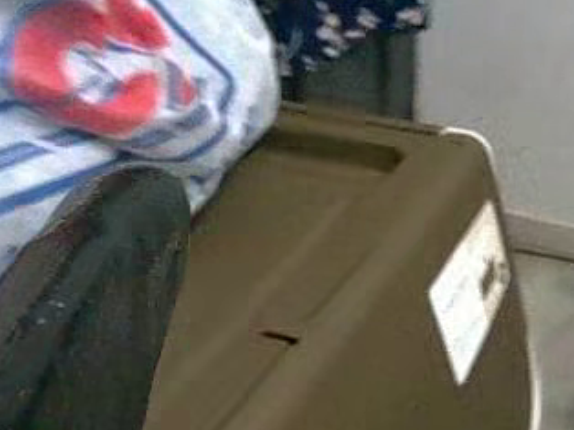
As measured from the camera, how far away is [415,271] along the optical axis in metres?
0.316

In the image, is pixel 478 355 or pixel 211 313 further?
pixel 478 355

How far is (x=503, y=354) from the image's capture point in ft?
1.325

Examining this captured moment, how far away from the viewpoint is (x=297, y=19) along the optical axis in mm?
967

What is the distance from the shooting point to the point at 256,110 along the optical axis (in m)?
0.396

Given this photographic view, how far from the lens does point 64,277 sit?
0.236ft

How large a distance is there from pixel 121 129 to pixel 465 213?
171 millimetres

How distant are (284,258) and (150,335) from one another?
237 millimetres

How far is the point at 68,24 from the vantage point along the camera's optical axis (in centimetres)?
27.9

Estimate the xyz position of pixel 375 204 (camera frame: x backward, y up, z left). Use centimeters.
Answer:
(-36.0, 0.5, -4.3)

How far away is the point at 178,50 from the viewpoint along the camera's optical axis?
0.340 m

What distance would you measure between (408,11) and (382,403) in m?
0.978

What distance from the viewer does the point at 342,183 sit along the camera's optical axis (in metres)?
0.392

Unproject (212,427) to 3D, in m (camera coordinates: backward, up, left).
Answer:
(-0.240, -0.066, 0.023)

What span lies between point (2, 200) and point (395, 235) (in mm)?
155

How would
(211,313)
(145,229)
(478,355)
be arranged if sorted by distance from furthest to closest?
(478,355) > (211,313) > (145,229)

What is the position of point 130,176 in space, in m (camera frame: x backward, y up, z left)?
(-0.096, 0.005, 0.019)

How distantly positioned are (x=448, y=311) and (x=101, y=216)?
10.90 inches

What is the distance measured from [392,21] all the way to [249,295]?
935mm

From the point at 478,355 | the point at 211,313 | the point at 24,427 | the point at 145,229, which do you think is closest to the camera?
the point at 24,427

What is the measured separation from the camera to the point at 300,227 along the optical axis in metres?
0.354
